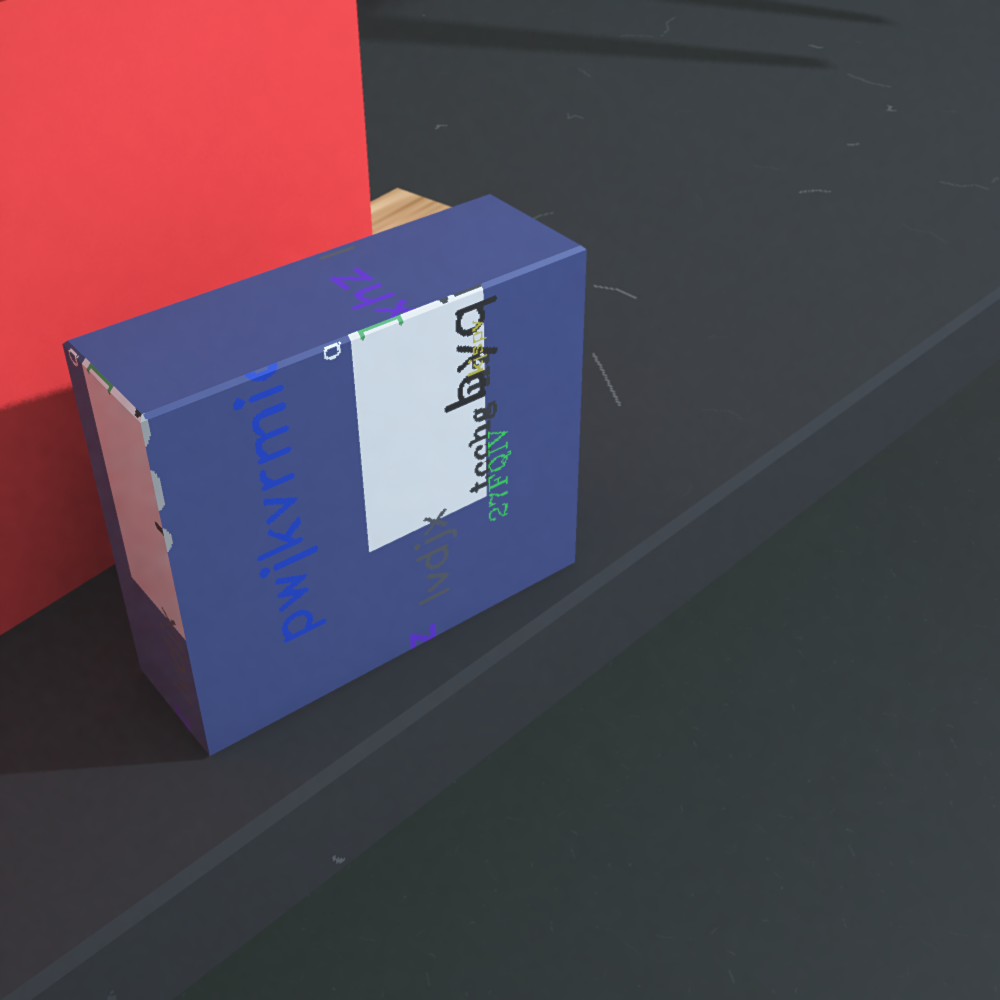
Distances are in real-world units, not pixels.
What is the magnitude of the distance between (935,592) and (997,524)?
5.66 inches

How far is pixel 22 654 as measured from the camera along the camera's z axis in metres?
0.276

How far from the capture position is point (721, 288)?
39.3 centimetres

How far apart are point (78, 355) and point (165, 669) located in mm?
66

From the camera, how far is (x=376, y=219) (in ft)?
1.212

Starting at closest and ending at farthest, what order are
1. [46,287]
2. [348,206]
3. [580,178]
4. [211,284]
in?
[46,287] < [211,284] < [348,206] < [580,178]

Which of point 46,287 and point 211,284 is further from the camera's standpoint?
point 211,284

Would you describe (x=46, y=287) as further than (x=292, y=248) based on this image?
No

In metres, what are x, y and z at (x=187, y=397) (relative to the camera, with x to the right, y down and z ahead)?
(-0.049, -0.016, 0.210)

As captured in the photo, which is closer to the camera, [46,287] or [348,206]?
[46,287]

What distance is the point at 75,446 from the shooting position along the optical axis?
276 mm

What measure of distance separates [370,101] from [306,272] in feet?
0.939

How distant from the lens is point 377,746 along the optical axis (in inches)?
10.18

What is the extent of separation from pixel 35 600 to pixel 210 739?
60 mm

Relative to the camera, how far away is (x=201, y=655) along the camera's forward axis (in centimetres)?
23.9

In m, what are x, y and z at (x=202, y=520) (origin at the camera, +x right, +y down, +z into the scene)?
(-0.049, 0.003, 0.224)

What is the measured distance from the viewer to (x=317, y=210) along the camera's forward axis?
0.996 feet

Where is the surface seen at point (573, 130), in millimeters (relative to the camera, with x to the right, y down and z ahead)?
(26, -133, 483)

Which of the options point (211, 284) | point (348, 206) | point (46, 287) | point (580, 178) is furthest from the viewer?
point (580, 178)

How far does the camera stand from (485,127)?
1.595ft

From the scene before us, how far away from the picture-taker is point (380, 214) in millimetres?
372

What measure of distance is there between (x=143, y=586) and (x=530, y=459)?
7.9cm

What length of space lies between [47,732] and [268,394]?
0.089 metres
